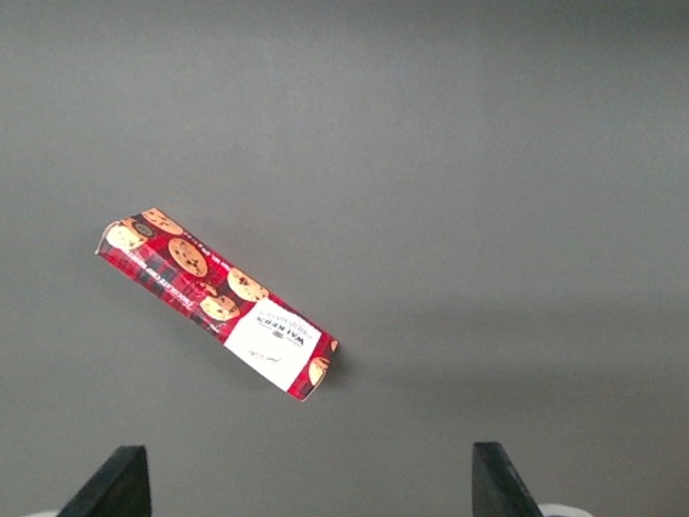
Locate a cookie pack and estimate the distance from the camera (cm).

(216, 304), 49.5 cm

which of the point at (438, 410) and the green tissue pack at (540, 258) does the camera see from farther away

I can't tell, because I don't see any green tissue pack.

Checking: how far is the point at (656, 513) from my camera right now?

The point at (656, 513) sits 60.1 cm from the camera.

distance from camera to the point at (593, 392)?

Measured from the camera, the point at (593, 392) is 57.3 cm away.

